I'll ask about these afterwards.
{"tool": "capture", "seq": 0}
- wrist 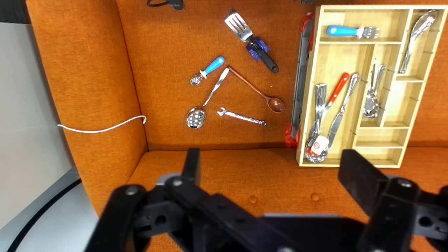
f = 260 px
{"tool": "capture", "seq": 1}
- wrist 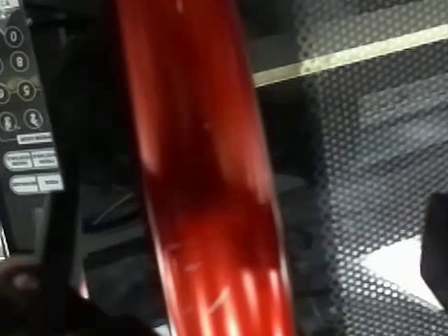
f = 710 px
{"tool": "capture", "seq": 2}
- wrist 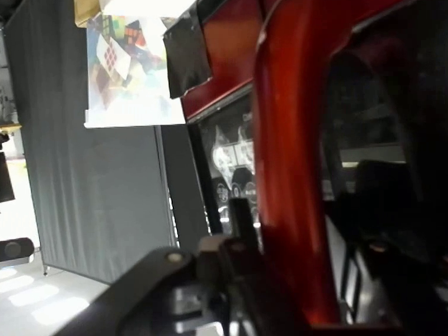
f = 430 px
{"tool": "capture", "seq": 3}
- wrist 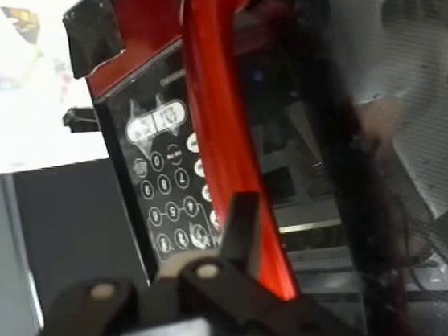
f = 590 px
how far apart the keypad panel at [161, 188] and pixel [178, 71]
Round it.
7 centimeters.
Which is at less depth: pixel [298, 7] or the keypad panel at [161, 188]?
Pixel [298, 7].
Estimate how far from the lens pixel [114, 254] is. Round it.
158 centimeters.
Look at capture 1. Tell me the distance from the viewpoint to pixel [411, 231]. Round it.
20 centimeters.
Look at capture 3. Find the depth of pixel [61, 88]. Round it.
100 centimeters.
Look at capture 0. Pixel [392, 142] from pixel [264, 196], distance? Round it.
36 centimeters.
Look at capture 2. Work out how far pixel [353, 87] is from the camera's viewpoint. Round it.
16 centimeters.
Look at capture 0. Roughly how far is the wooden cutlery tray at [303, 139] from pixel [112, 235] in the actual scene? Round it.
65 centimeters.
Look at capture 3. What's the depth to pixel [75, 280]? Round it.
153 centimeters.
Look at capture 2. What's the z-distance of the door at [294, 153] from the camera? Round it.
13 centimeters.
